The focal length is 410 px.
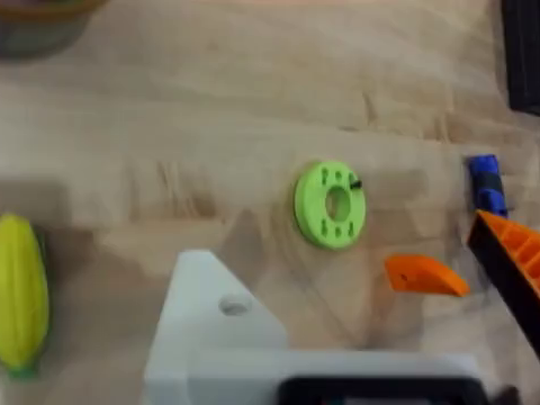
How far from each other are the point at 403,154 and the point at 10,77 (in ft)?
1.398

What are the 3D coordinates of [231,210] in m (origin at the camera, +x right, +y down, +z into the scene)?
(-0.034, 0.008, 0.367)

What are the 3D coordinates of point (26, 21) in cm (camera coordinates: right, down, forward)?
(-12.2, -9.0, 21.1)

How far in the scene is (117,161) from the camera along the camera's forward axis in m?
0.312

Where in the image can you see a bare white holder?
(213, 321)

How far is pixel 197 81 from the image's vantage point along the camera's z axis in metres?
0.356

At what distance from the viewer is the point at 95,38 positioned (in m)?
0.307

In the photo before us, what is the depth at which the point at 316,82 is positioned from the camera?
0.442 metres

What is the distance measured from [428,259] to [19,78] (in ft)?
1.357

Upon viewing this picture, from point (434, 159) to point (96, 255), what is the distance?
1.516ft

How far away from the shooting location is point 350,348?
0.441 meters

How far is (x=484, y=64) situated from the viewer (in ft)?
2.244

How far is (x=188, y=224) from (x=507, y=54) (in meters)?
0.694

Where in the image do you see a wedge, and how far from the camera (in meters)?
(425,276), 0.448 meters

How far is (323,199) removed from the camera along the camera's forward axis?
0.409 metres

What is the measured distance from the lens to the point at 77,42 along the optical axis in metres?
0.300

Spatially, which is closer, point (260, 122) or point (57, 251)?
point (57, 251)

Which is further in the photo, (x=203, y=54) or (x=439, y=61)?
(x=439, y=61)

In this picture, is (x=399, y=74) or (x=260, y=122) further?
(x=399, y=74)
